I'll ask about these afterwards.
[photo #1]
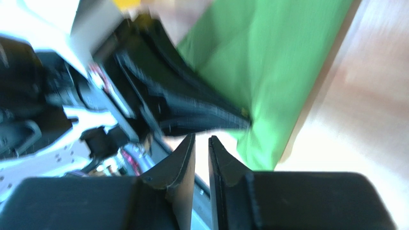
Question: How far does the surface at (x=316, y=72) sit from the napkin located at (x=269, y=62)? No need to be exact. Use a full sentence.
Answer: The distance from the napkin located at (x=269, y=62) to the surface at (x=316, y=72) is 3 cm.

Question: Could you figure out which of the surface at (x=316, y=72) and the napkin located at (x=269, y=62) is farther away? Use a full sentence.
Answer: Of the surface at (x=316, y=72) and the napkin located at (x=269, y=62), the one with the larger depth is the napkin located at (x=269, y=62).

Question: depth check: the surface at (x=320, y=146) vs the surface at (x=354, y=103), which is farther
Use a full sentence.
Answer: Of the surface at (x=320, y=146) and the surface at (x=354, y=103), the camera is farther from the surface at (x=320, y=146).

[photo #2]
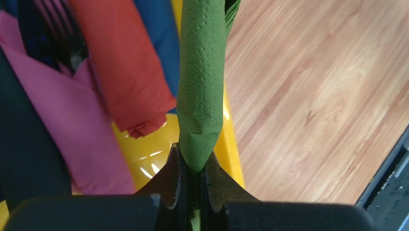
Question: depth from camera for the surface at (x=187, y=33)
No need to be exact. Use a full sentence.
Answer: From the viewpoint of this photo, the surface at (x=187, y=33) is 8 cm away.

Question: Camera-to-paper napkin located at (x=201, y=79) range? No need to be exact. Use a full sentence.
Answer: The camera sees the paper napkin located at (x=201, y=79) at a depth of 8 cm.

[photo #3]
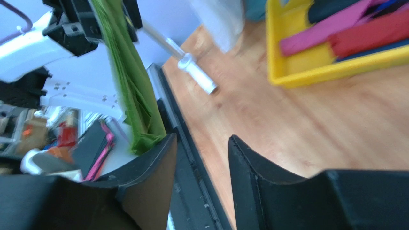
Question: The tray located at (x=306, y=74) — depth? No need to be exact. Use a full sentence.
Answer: The image puts the tray located at (x=306, y=74) at a depth of 38 cm.

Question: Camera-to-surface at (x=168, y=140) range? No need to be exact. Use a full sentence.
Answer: From the viewpoint of this photo, the surface at (x=168, y=140) is 13 cm away.

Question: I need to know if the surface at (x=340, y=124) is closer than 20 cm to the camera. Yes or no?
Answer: no

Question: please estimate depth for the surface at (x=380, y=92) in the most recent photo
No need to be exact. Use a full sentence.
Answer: Measured from the camera, the surface at (x=380, y=92) in the most recent photo is 36 cm away.

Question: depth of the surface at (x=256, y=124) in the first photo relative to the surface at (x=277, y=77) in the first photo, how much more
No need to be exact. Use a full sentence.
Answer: The camera's distance to the surface at (x=256, y=124) in the first photo is greater than its distance to the surface at (x=277, y=77) in the first photo by 3 cm.

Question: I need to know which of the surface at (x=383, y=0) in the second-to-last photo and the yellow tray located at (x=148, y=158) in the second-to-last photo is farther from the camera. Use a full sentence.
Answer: Measured from the camera, the farther of the surface at (x=383, y=0) in the second-to-last photo and the yellow tray located at (x=148, y=158) in the second-to-last photo is the surface at (x=383, y=0) in the second-to-last photo.

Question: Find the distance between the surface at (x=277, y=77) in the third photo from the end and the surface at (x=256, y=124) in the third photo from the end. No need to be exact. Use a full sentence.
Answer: The surface at (x=277, y=77) in the third photo from the end and the surface at (x=256, y=124) in the third photo from the end sit about 5 cm from each other.

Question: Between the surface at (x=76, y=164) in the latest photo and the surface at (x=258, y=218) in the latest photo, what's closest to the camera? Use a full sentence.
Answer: The surface at (x=76, y=164) in the latest photo and the surface at (x=258, y=218) in the latest photo differ in depth, and the closer of them is the surface at (x=258, y=218) in the latest photo.

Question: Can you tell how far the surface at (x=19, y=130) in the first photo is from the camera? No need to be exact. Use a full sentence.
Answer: The distance from the camera to the surface at (x=19, y=130) in the first photo is 19 cm.

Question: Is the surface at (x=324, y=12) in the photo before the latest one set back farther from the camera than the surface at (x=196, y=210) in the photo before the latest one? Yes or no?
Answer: yes

